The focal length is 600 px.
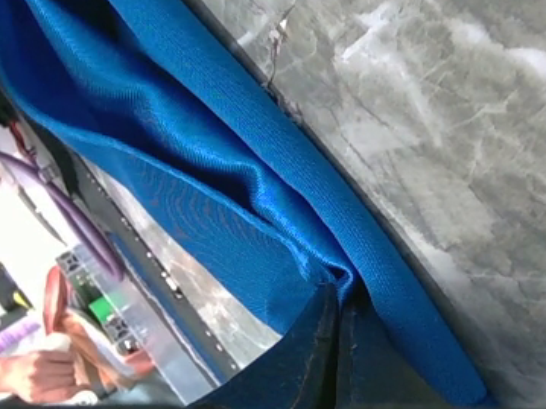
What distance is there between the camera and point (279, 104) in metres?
0.134

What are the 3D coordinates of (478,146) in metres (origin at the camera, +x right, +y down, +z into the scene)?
(0.031, -0.009, 0.087)

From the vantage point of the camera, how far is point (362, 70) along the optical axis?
10.2 centimetres

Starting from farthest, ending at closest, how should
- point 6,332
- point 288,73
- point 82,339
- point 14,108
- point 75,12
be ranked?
1. point 6,332
2. point 82,339
3. point 14,108
4. point 75,12
5. point 288,73

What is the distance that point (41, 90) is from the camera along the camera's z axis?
7.33 inches

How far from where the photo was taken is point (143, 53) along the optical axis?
15.9cm

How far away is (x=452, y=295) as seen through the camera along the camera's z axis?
4.56 inches

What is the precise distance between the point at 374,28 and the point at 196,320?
30.9cm

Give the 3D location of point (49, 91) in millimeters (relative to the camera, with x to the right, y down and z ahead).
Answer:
(-64, -32, 185)

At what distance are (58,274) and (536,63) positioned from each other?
104.1cm

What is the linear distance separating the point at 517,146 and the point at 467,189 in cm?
1.5

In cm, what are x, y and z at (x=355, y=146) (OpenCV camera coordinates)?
(1.6, -1.1, 11.7)

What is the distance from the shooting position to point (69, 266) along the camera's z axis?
3.083 ft

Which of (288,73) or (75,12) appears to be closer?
(288,73)

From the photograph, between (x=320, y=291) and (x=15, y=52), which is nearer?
(x=320, y=291)

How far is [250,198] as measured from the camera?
0.150m

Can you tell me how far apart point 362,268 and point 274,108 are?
40 mm

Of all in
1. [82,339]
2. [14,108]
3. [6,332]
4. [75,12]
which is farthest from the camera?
[6,332]

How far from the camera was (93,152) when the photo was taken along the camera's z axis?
19.7cm

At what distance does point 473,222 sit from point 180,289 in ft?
0.954

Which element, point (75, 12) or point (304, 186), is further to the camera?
point (75, 12)

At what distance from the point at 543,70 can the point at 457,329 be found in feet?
0.219

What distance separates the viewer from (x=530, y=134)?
7.8 cm
